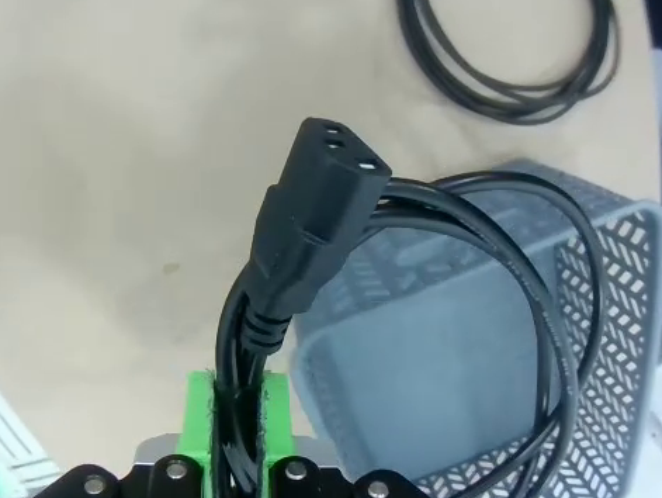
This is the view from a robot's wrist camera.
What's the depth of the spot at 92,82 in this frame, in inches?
11.0 in.
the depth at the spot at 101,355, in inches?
13.9 in.
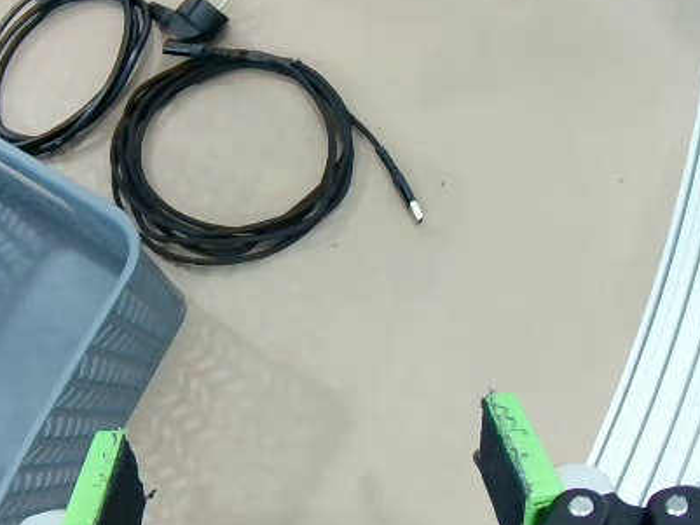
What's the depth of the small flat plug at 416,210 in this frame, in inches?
15.9 in.
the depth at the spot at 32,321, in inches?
15.5 in.
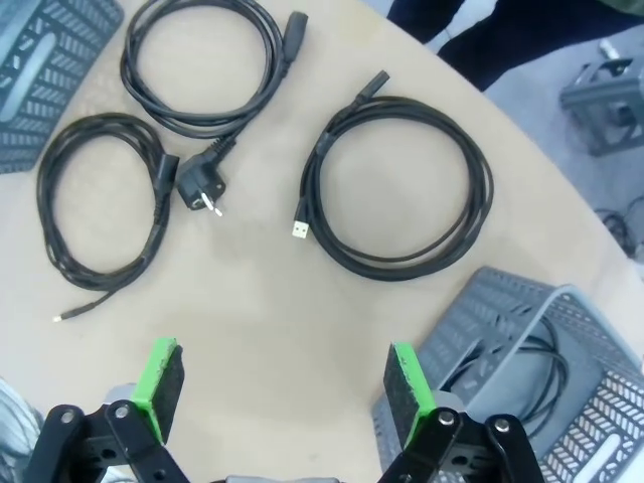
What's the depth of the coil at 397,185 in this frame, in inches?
12.6 in.
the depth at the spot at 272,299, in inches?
13.0 in.
